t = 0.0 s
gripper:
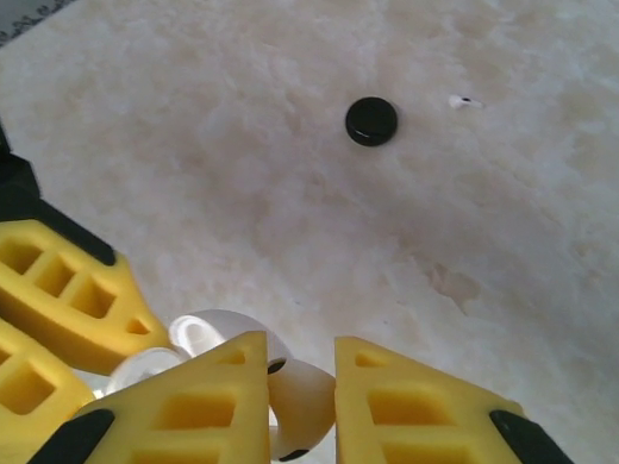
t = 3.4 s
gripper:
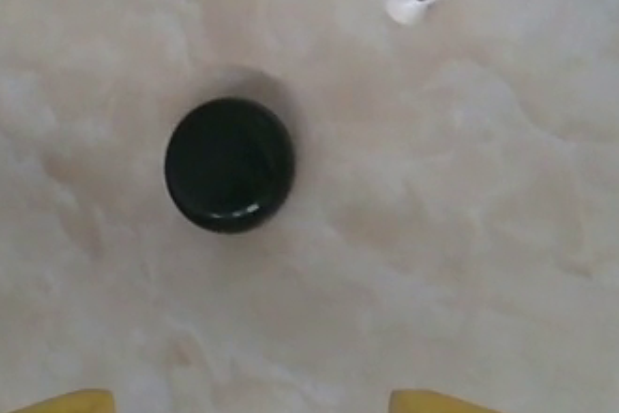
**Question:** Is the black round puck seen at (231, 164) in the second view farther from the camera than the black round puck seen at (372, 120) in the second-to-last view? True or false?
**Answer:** false

